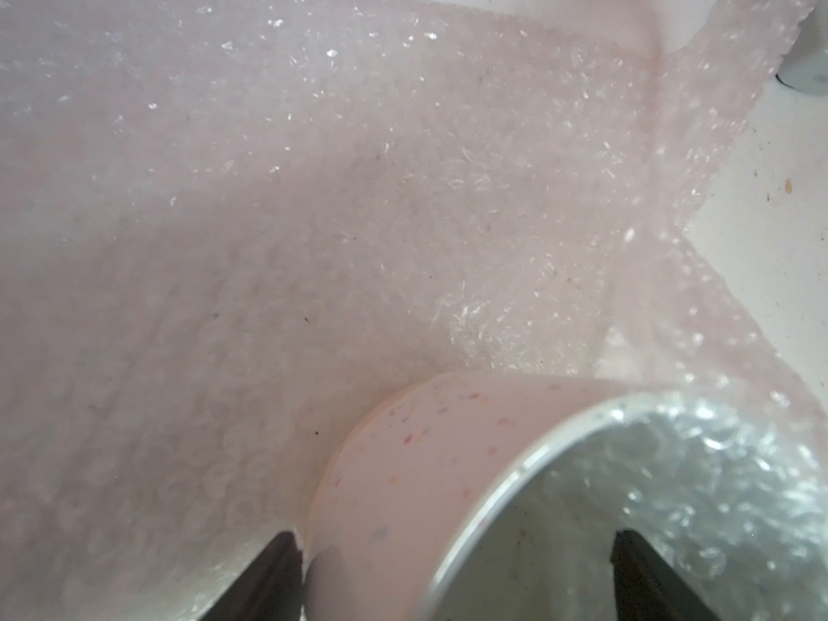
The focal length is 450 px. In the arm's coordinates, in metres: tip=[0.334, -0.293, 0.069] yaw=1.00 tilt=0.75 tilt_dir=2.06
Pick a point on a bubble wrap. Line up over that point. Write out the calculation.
Bubble wrap: pixel (156, 222)
Spot straight below the gripper: (388, 504)
Offset right in the image ≈ -0.067 m
Offset up in the image ≈ 0.075 m
Image right, in the arm's axes = (cos(yaw), sin(yaw)) = (cos(1.00), sin(1.00)) = (0.540, 0.841)
Image up, in the arm's axes = (-sin(yaw), cos(yaw)) = (-0.841, 0.540)
Move = offset right × image right + offset up × image up = -0.067 × (0.540, 0.841) + 0.075 × (-0.841, 0.540) = (-0.099, -0.016) m
Goal = tip + move = (0.334, -0.293) + (-0.099, -0.016) = (0.235, -0.309) m
Distance to move = √((-0.099)² + (-0.016)²) = 0.100 m
Lined up before the move (within 0.02 m)? 0.100 ≥ 0.02, so no
